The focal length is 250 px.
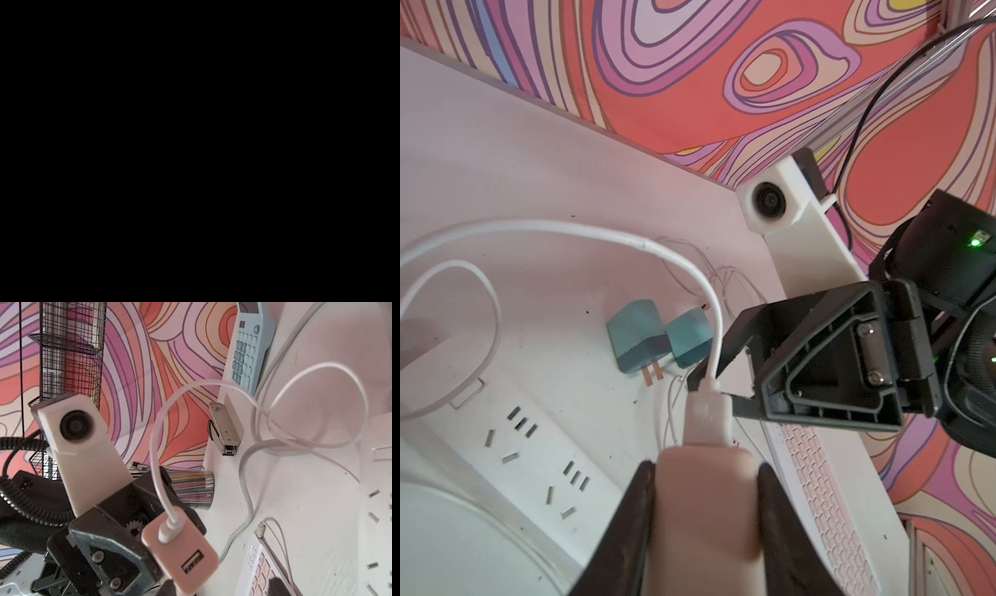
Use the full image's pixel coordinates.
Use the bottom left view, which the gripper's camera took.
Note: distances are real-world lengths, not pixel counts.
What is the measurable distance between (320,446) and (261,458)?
128 millimetres

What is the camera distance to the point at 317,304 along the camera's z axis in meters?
0.261

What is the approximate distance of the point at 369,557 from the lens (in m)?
0.142

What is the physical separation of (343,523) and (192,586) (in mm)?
142

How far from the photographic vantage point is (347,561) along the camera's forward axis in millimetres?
186

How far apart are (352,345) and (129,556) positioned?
0.241 meters

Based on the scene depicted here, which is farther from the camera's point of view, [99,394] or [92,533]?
[99,394]

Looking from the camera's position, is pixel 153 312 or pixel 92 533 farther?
pixel 153 312

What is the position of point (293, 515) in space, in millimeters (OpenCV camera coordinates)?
(109, 69, 261)

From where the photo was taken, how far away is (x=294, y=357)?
0.990ft

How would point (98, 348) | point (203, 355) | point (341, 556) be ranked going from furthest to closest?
point (203, 355) → point (98, 348) → point (341, 556)

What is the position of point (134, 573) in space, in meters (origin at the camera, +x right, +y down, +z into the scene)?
(-0.041, 0.081, 0.176)

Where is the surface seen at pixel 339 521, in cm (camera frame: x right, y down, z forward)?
(12.5, 5.8, 19.8)

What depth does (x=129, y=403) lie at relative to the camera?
650mm

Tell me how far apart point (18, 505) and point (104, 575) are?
0.108m

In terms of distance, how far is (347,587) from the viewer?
7.18 inches

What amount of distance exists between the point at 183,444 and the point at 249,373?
0.352 metres

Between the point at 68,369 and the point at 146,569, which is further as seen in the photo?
the point at 68,369

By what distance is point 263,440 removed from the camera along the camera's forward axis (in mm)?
352

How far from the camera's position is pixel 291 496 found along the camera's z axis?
0.269 m

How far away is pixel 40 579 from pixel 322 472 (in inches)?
13.29

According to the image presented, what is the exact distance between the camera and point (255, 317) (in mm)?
370

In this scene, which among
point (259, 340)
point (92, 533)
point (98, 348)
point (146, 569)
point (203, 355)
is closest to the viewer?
point (146, 569)
